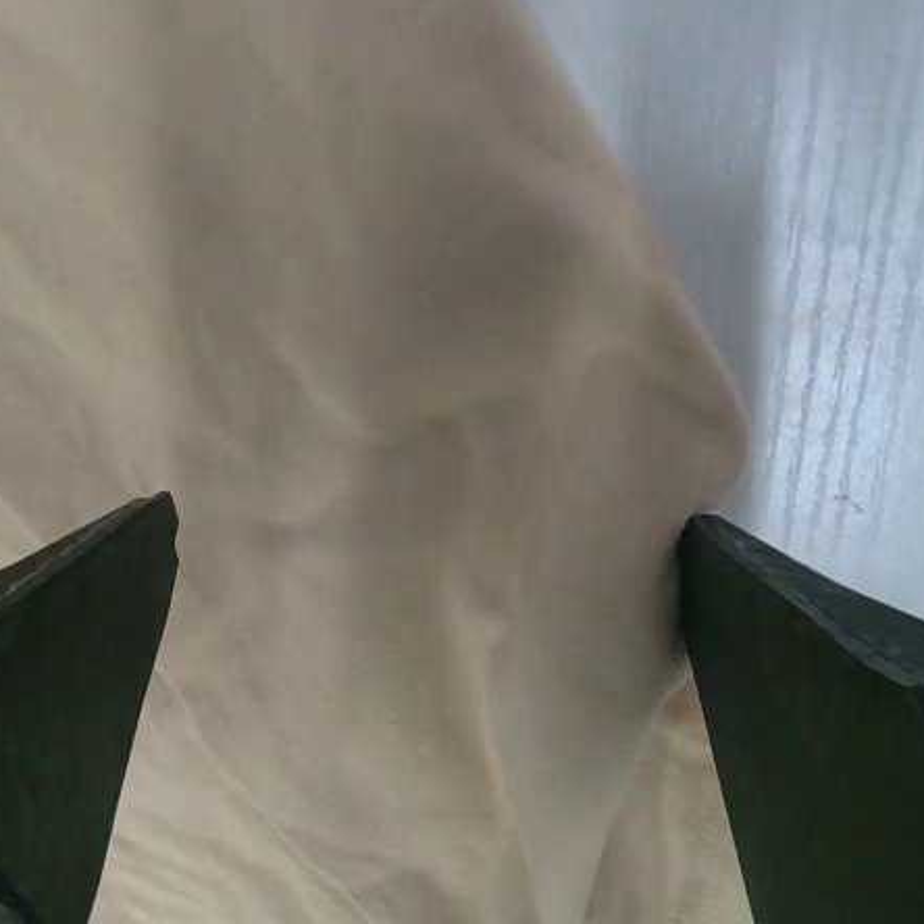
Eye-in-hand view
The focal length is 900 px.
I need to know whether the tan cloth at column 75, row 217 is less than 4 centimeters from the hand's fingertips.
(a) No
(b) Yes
(a) No
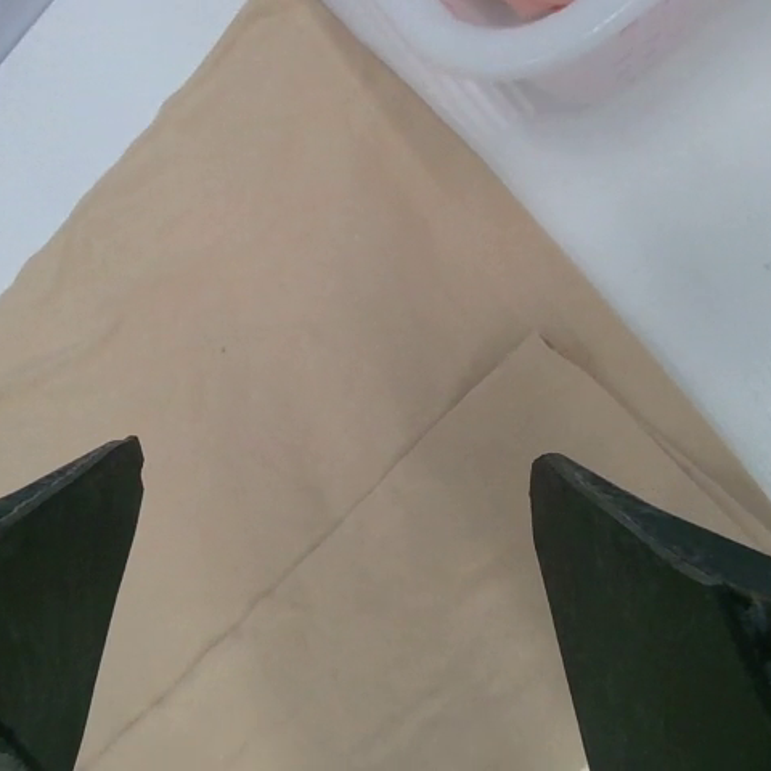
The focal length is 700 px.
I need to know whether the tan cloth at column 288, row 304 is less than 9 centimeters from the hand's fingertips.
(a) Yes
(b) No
(b) No
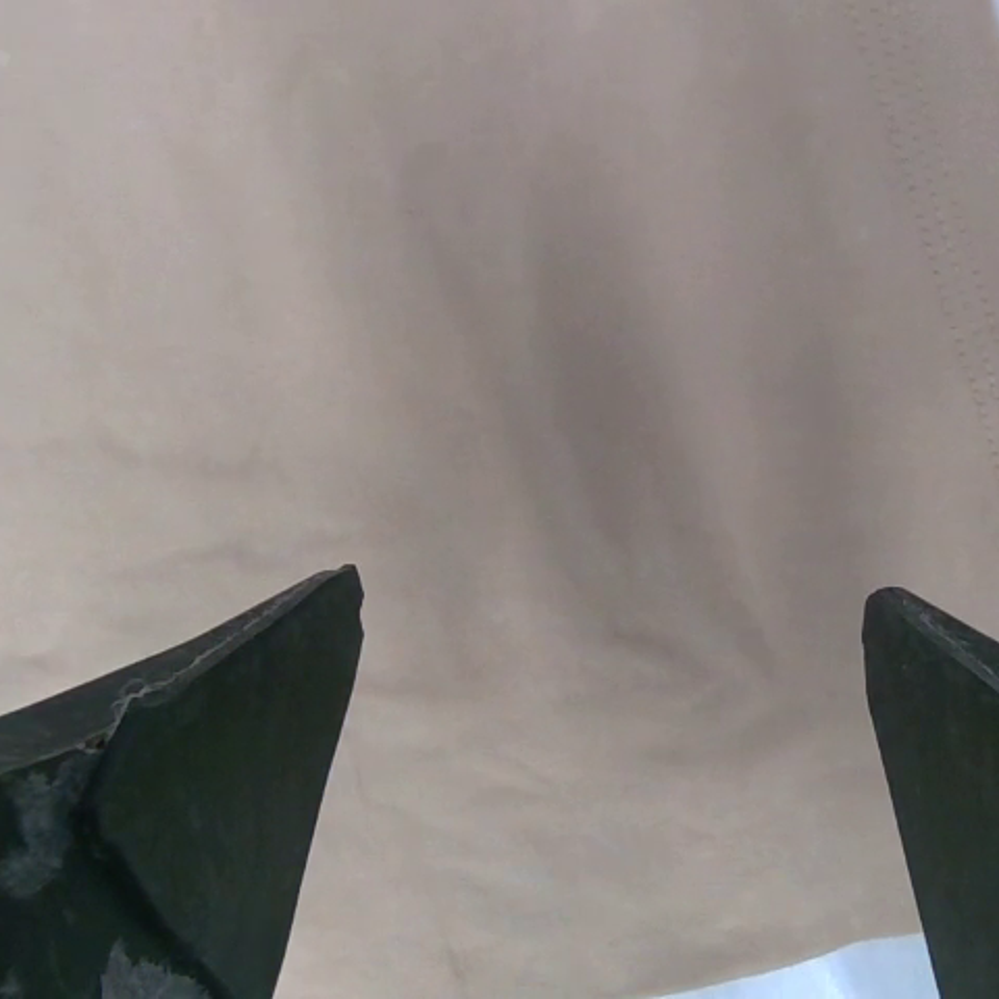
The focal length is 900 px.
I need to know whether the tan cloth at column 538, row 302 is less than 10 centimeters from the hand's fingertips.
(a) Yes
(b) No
(a) Yes
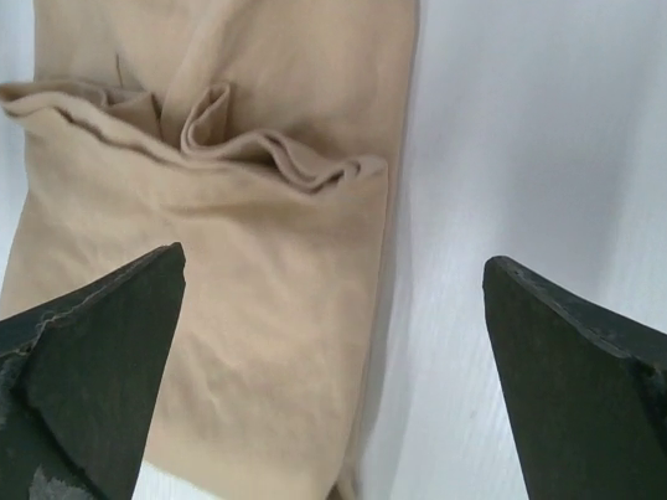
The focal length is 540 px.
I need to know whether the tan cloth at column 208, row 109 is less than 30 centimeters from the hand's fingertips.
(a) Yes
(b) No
(a) Yes
